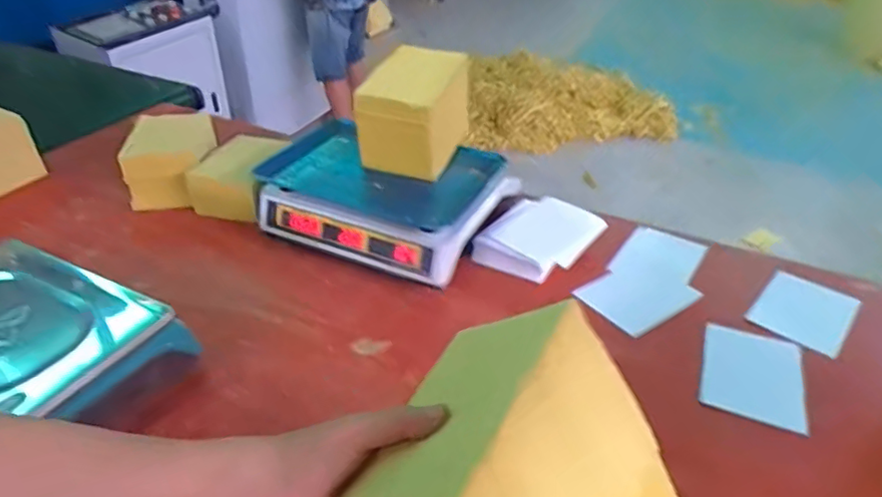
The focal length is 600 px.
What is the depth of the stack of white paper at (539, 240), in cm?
91.2
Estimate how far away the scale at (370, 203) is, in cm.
95.7
